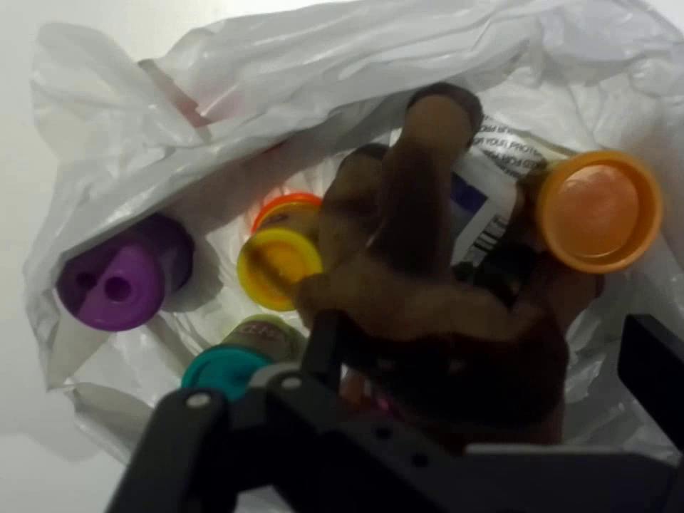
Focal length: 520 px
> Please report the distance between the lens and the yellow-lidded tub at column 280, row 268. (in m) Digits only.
0.226
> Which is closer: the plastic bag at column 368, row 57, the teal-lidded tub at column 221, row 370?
plastic bag
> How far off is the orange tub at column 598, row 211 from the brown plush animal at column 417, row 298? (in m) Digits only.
0.102
